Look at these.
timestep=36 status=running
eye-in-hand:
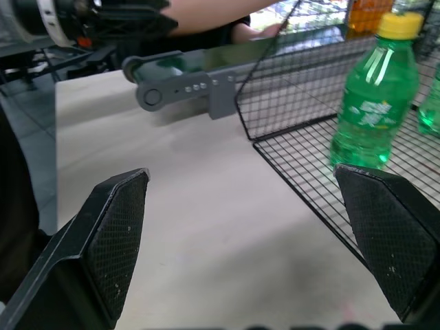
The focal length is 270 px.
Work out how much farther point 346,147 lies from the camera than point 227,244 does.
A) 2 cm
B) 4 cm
B) 4 cm
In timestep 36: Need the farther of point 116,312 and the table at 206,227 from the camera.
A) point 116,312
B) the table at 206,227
B) the table at 206,227
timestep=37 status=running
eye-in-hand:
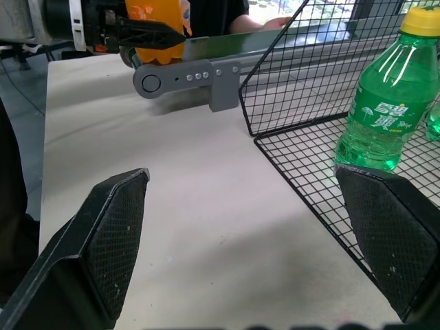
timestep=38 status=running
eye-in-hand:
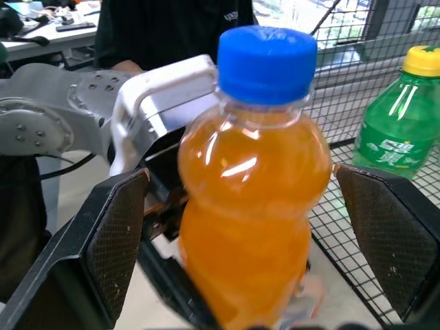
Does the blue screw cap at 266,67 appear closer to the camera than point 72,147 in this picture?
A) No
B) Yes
B) Yes
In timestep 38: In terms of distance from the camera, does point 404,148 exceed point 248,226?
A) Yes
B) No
A) Yes
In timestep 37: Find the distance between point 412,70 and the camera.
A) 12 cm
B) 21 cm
B) 21 cm
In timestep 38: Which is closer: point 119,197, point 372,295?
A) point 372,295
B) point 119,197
B) point 119,197
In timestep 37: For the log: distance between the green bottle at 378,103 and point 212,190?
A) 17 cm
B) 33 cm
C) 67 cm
A) 17 cm
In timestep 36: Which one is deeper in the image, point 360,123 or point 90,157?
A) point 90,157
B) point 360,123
A) point 90,157
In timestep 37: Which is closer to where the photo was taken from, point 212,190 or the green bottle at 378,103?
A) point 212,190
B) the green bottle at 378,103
B) the green bottle at 378,103
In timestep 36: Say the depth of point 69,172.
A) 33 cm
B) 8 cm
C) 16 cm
A) 33 cm
